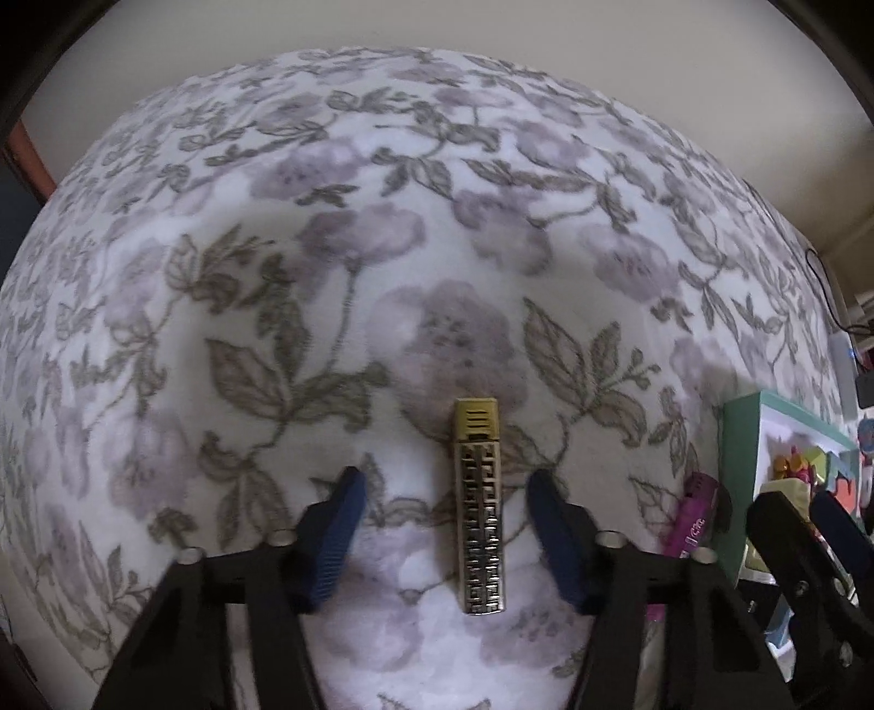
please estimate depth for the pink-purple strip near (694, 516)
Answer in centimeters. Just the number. 12.2
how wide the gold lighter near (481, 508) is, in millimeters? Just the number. 16
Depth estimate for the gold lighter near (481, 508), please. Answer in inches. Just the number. 4.3
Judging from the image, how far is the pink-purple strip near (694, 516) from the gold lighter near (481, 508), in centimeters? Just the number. 11.4
